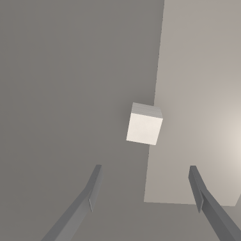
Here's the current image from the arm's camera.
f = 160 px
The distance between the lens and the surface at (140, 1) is twenty-three centimetres.
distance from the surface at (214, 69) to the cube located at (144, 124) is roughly fourteen centimetres
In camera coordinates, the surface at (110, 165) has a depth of thirty-six centimetres.
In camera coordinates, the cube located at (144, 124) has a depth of twenty-five centimetres.
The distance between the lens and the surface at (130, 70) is twenty-seven centimetres.
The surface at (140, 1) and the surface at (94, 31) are eight centimetres apart.
